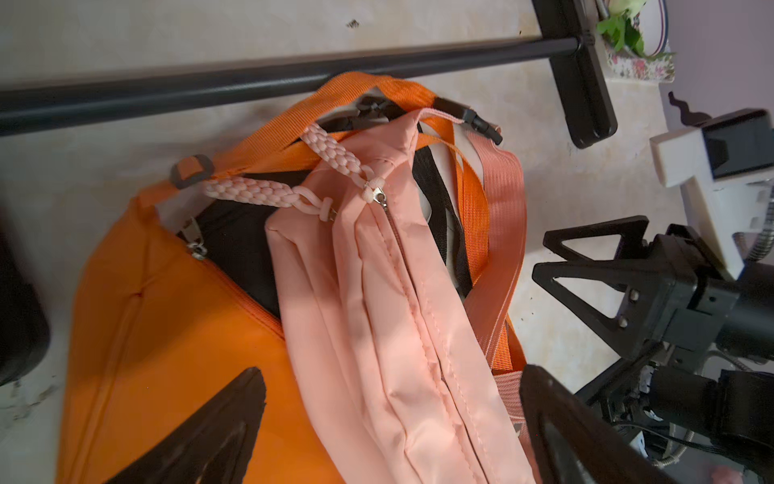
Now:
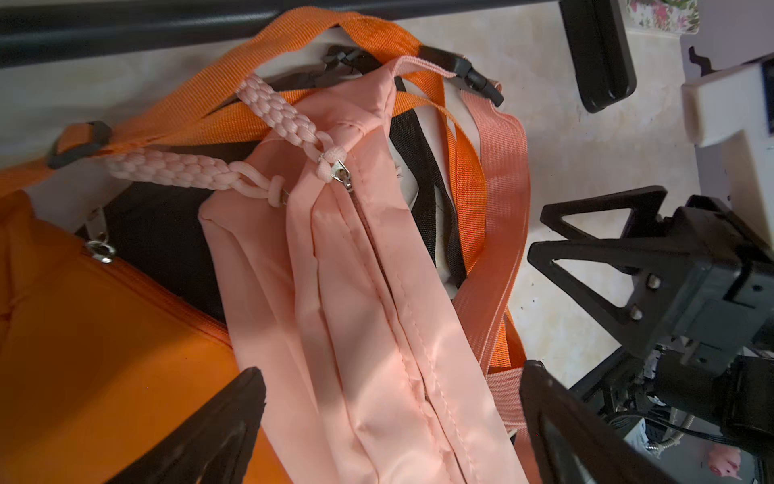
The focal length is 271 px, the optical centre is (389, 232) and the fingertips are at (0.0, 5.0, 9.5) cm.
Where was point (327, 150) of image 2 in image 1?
[371, 179]
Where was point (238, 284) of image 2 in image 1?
[294, 281]
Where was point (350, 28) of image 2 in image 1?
[382, 86]
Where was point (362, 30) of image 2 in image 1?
[391, 87]
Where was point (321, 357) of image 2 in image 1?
[363, 335]
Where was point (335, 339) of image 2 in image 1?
[373, 322]
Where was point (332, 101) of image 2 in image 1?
[369, 141]
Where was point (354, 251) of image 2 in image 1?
[387, 257]
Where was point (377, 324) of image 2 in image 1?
[404, 315]
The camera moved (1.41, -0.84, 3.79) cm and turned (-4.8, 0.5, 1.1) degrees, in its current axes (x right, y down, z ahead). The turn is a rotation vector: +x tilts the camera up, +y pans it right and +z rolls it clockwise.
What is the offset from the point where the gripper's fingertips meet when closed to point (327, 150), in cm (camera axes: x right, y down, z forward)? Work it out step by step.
Same point in image 1: (371, 179)
Lens distortion: small
With the camera's turn undone = (371, 179) rotated by (4.8, -0.5, -1.1) degrees = (367, 155)
Disparity in x = 367 − 327 = 40 px
Pixels from centre = 367 − 389 = -22 px
Depth = (focal length × move right − pixels from centre × move ahead) / disparity = (271 × 1.41 − (-22) × 3.79) / 40 = (382.11 − (-83.38)) / 40 = 465.49 / 40 = 11.6 cm
Right of the camera ≈ -2.6 cm
Down from the camera ≈ -3.3 cm
From the fingertips = (right, down, depth) − fingertips = (-2.6, -3.3, 11.6) − (0.0, 5.0, 9.5) = (-2.6, -8.3, 2.1) cm
If I closed now, would that point be between the fingertips? no
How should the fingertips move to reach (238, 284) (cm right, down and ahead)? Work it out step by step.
Same point in image 1: (294, 281)
Lens distortion: small
With the camera's turn undone = (294, 281) rotated by (4.8, -0.5, -1.1) degrees = (293, 260)
Disparity in x = 293 − 238 = 55 px
Pixels from centre = 293 − 389 = -96 px
Depth = (focal length × move right − pixels from centre × move ahead) / disparity = (271 × 1.41 − (-96) × 3.79) / 55 = (382.11 − (-363.84)) / 55 = 745.95 / 55 = 13.6 cm
Right of the camera = (x − centre x) × depth / focal length = (238 − 389) × 13.6 / 271 = -7.6 cm
Down from the camera = (y − centre y) × depth / focal length = (284 − 232) × 13.6 / 271 = 2.6 cm
From the fingertips = (right, down, depth) − fingertips = (-7.6, 2.6, 13.6) − (0.0, 5.0, 9.5) = (-7.6, -2.4, 4.1) cm
If I closed now, would that point be between the fingertips? no
